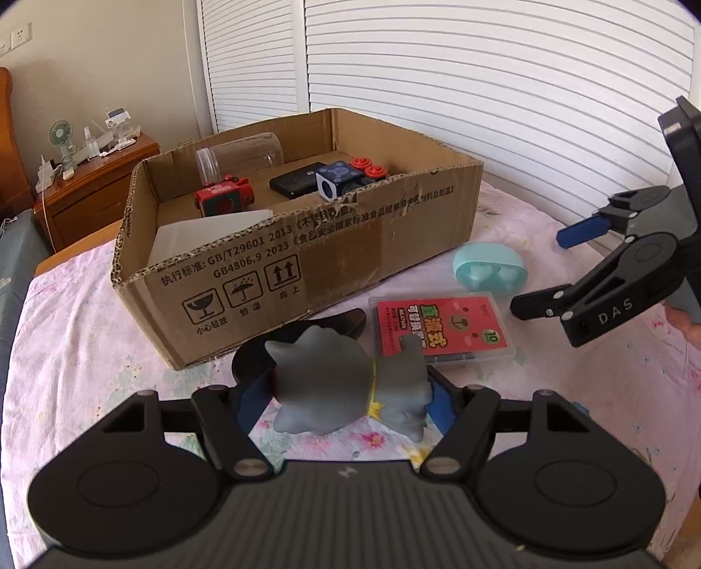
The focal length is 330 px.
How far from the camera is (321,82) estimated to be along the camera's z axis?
63.1cm

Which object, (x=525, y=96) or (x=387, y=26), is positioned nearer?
(x=525, y=96)

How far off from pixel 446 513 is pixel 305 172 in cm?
33.3

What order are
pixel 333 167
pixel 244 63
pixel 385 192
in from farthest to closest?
pixel 244 63
pixel 333 167
pixel 385 192

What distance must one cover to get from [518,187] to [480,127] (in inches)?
4.43

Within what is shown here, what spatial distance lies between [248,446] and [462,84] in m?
0.542

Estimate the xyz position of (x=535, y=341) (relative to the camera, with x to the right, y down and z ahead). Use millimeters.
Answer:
(125, 31, 189)

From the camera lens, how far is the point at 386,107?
21.51 inches

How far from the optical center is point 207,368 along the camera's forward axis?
18.5 cm

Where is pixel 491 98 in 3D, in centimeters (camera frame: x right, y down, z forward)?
(21.9, -29.5, 39.2)

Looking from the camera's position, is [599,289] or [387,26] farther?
[387,26]

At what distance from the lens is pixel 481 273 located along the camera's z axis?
217 mm

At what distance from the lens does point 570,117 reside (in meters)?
0.317

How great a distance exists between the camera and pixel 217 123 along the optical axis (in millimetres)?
1224

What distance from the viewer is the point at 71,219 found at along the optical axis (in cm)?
73.4

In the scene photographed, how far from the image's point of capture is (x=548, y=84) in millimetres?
312
